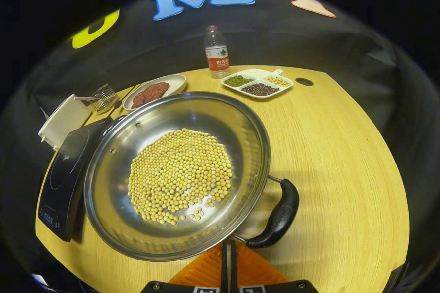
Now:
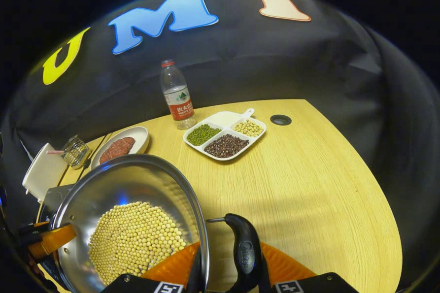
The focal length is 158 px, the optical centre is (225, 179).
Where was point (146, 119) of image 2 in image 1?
[179, 72]
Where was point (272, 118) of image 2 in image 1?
[297, 79]
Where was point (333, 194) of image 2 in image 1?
[347, 135]
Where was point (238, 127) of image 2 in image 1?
[269, 80]
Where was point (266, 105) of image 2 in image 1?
[292, 70]
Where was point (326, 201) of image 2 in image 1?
[342, 138]
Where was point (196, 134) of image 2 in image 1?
[232, 80]
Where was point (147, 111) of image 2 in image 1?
[181, 65]
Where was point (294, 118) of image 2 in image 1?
[316, 83]
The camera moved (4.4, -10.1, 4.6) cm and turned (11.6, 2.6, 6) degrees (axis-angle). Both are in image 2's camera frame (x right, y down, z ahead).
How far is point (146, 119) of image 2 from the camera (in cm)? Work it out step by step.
In image 1: (179, 72)
Lens distortion: too large to triangulate
Depth ≈ 51.3 cm
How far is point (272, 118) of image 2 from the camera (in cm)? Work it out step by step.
In image 1: (297, 79)
Lens distortion: too large to triangulate
Depth ≈ 37.5 cm
